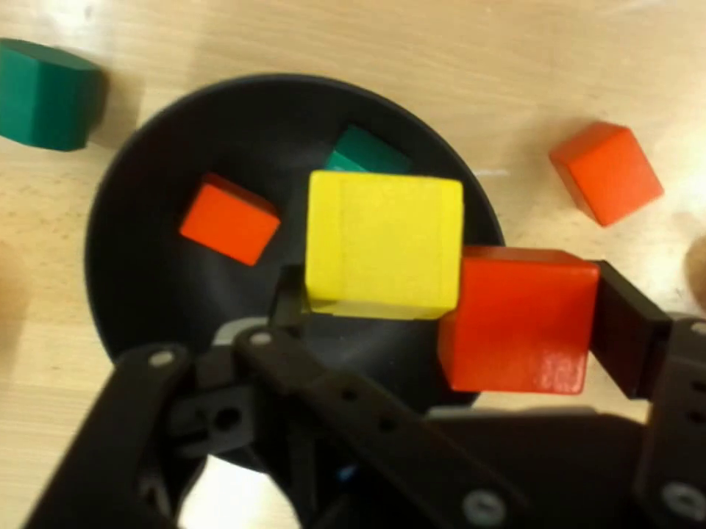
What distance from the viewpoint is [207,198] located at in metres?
0.240

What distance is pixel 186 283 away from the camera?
10.73 inches

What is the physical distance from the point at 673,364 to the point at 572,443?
0.093ft

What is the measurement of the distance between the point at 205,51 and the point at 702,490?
0.833 ft

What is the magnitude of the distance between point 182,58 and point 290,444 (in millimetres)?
218

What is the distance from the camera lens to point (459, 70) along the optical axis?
0.244 m

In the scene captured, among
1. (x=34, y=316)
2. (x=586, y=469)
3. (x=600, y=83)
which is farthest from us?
(x=34, y=316)

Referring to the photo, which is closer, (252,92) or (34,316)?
(252,92)

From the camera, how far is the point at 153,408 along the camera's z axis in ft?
0.306

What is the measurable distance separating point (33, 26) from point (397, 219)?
0.740 ft

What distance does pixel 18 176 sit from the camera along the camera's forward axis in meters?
0.286

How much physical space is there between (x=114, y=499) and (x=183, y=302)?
0.202m

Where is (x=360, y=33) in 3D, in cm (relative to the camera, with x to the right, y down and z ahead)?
(0.4, -10.5, 24.5)

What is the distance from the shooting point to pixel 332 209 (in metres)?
0.145

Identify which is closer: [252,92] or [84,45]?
[252,92]

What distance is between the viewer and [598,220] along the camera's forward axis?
22.5 centimetres

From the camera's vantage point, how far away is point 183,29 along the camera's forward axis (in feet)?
0.831

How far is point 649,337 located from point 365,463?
0.280 ft

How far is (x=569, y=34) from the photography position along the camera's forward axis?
235mm

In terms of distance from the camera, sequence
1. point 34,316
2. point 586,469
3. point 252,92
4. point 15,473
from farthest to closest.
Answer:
1. point 15,473
2. point 34,316
3. point 252,92
4. point 586,469

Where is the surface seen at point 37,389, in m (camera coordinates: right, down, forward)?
(-0.190, 0.076, 0.328)

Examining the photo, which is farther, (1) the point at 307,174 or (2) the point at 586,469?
(1) the point at 307,174

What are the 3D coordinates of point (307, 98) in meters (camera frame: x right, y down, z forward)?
(-0.018, -0.065, 0.212)
